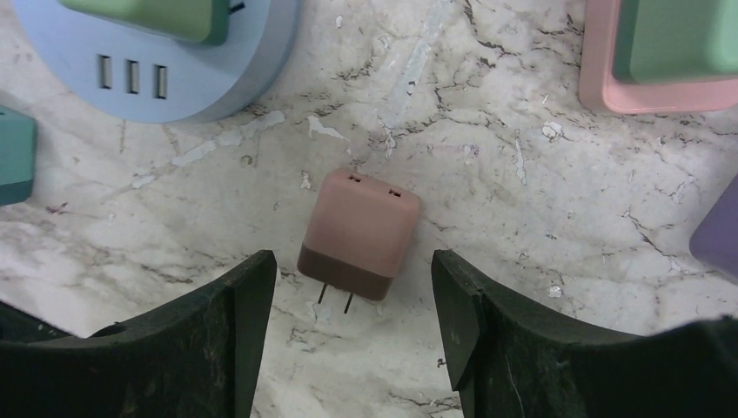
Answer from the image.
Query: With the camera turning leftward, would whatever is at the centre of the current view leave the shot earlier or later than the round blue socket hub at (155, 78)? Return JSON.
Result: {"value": "earlier"}
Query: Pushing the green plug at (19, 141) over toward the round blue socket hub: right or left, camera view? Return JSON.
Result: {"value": "right"}
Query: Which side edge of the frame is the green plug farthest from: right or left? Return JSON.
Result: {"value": "right"}
